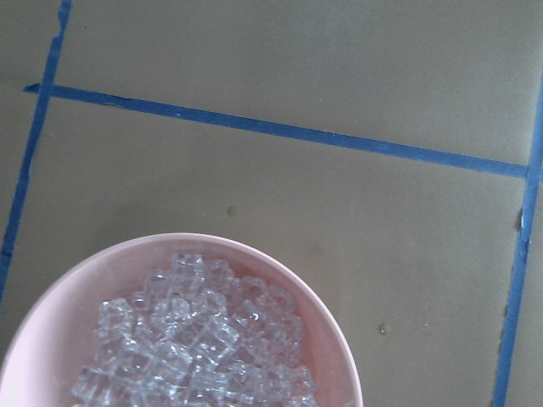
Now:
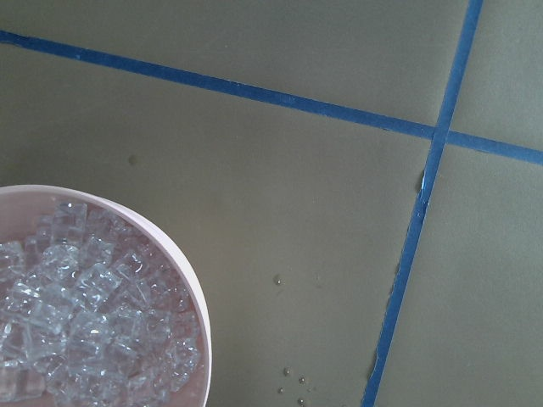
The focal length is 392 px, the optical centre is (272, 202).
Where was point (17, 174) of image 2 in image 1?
[115, 230]
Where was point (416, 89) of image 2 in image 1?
[505, 131]
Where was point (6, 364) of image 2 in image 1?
out of view
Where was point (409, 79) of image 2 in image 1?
[498, 122]
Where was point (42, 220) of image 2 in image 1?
[157, 274]
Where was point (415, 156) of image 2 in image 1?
[511, 195]
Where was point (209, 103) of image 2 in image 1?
[306, 153]
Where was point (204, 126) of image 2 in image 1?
[302, 175]
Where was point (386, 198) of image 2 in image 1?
[487, 239]
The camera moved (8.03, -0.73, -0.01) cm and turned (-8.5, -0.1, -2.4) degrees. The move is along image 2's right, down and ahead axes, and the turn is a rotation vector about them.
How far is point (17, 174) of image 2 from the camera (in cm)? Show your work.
Same point in image 1: (115, 230)
Lens distortion: small
Without the rotation = (115, 230) rotated by (8.5, 0.1, 2.4) degrees = (116, 165)
Disparity in x = 116 - 17 = 99 px
Pixels from centre = 116 - 272 = -156 px
Depth = (focal length * move right - pixels from centre * move ahead) / disparity = (392 * 8.03 - (-156) * (-0.01)) / 99 = (3147.76 - 1.56) / 99 = 3146.2 / 99 = 31.8 cm
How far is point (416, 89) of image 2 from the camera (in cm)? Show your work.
Same point in image 1: (505, 131)
Lens distortion: small
Without the rotation = (505, 131) rotated by (8.5, 0.1, 2.4) degrees = (519, 79)
Disparity in x = 519 - 416 = 103 px
Pixels from centre = 519 - 272 = 247 px
Depth = (focal length * move right - pixels from centre * move ahead) / disparity = (392 * 8.03 - 247 * (-0.01)) / 103 = (3147.76 - (-2.47)) / 103 = 3150.23 / 103 = 30.6 cm
